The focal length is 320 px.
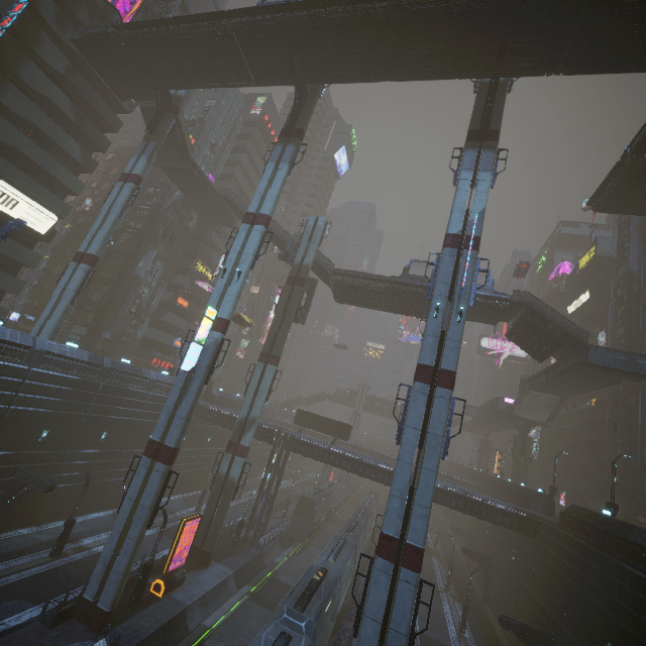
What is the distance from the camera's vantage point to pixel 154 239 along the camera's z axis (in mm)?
44875

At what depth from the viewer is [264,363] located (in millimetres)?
32750

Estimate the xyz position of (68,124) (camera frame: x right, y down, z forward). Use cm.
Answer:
(-2658, -2069, 3369)

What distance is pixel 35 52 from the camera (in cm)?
2938

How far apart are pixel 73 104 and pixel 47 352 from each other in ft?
85.2

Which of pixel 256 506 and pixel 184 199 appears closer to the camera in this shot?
pixel 256 506

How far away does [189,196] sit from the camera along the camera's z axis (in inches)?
1804

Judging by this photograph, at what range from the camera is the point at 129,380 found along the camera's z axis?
32.2 m

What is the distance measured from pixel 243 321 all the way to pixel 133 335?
17.7 m

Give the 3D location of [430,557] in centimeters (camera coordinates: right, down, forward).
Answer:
(1635, 3569, 4912)

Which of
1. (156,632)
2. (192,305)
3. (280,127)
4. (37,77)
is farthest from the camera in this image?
(280,127)

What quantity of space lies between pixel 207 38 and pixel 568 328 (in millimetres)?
39973

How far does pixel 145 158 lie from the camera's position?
31766 millimetres

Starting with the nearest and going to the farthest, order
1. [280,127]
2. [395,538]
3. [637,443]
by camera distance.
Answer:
[395,538], [637,443], [280,127]

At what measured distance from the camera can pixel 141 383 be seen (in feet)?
111

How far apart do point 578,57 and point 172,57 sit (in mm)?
32594

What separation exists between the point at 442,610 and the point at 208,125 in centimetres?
7027

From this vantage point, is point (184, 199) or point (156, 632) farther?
point (184, 199)

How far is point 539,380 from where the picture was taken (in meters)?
39.3

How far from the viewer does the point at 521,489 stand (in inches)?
1492

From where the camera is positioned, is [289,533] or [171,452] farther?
[289,533]

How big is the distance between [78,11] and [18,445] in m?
40.3

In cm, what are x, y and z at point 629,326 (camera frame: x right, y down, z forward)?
(3806, 44, 4012)
